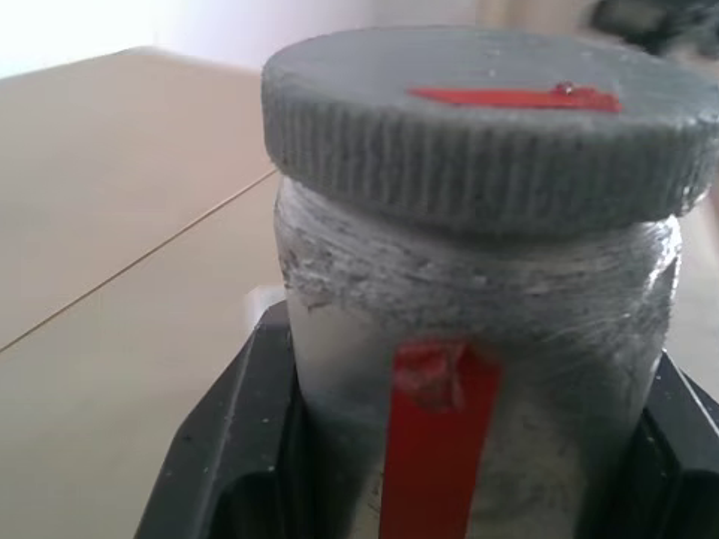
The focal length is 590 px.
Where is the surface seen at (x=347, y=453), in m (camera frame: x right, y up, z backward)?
(-0.001, -0.020, -0.064)

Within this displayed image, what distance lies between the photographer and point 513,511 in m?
0.062

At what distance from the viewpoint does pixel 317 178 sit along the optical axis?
0.056 m

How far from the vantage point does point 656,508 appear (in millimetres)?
61

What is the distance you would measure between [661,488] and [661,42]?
0.204m

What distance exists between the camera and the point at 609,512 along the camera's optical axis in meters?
0.069

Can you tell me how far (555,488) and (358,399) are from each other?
23mm

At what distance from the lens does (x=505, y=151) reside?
51 mm

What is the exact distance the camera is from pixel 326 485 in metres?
0.069

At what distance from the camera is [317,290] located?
6.0 centimetres

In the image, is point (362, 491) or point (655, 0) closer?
point (362, 491)

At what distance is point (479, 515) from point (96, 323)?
0.300 metres

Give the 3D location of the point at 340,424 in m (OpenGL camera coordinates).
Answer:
(-0.002, -0.017, -0.063)

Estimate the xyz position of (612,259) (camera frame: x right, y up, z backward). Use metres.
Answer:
(0.024, 0.001, -0.055)

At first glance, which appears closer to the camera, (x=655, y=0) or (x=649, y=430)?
(x=649, y=430)

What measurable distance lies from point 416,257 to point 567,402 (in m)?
0.021

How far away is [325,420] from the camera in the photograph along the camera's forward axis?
6.4 centimetres

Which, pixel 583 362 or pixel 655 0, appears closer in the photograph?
pixel 583 362

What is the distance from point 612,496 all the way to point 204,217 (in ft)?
1.303

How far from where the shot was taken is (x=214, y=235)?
0.413m
